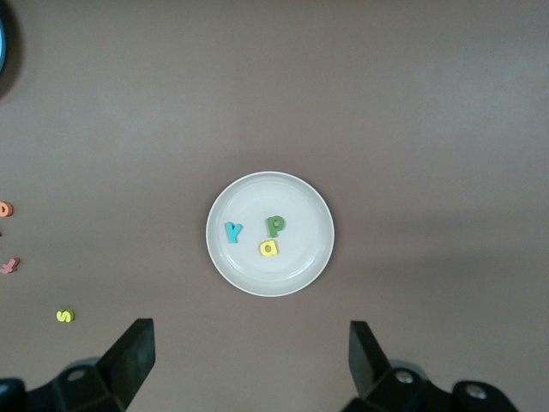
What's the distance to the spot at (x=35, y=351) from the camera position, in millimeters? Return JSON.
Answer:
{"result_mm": 586}
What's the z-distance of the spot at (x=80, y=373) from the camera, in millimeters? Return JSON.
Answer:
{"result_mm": 106}
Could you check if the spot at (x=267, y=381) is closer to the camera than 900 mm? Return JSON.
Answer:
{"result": true}
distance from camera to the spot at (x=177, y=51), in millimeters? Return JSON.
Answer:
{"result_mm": 500}
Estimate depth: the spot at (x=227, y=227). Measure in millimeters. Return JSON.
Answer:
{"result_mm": 527}
